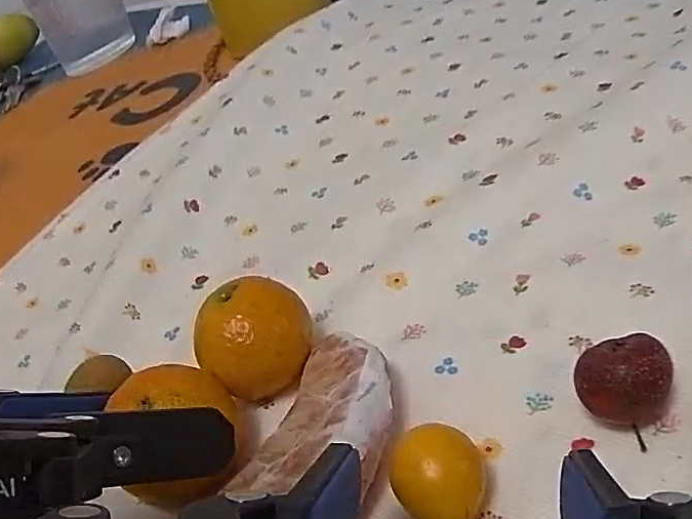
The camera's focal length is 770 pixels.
For this image, determine the depth of the red fruit at x=621, y=378. Report lengths in inches. Roughly is fine.
8
Jaw opening for the red fruit at x=621, y=378? Report lengths in inches. Roughly is fine.
1
